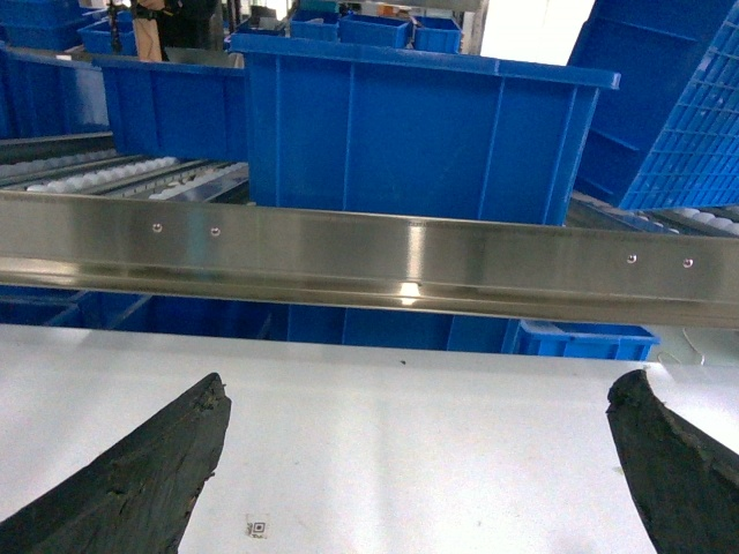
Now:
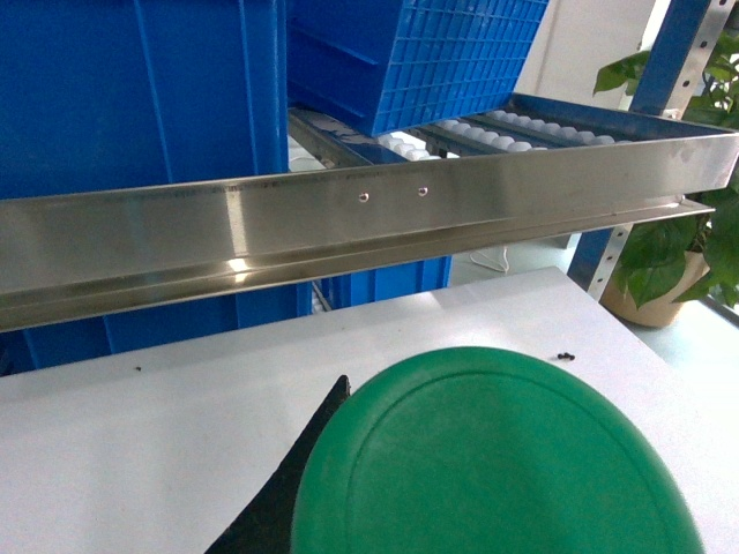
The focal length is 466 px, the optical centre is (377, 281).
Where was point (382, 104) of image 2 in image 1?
[634, 185]
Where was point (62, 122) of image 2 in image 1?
[424, 170]
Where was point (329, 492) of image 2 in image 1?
out of view
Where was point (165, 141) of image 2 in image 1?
[485, 191]
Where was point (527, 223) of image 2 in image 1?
out of view
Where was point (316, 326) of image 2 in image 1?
[548, 366]
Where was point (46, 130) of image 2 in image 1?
[412, 174]
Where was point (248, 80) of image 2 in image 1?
[561, 153]
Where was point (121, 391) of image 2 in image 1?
[392, 377]
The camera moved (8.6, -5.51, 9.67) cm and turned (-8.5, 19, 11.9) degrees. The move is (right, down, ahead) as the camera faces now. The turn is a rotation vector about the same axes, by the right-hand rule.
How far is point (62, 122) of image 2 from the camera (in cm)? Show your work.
Match in image 1: (424, 170)
Lens distortion: small
Corrected for the turn = (424, 170) rotated by (8.5, -19, -11.9) degrees = (233, 98)
Parallax in x = 233 - 62 = 171 px
Pixels from centre = 233 - 377 = -144 px
Depth = (focal length × move right - pixels from centre × move ahead) / parallax = (466 × 8.6 - (-144) × 9.67) / 171 = (4007.6 - (-1392.48)) / 171 = 5400.08 / 171 = 31.6 cm
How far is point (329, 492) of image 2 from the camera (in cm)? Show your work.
Match in image 1: out of view, so can't triangulate
Estimated depth ≈ 7.6 cm
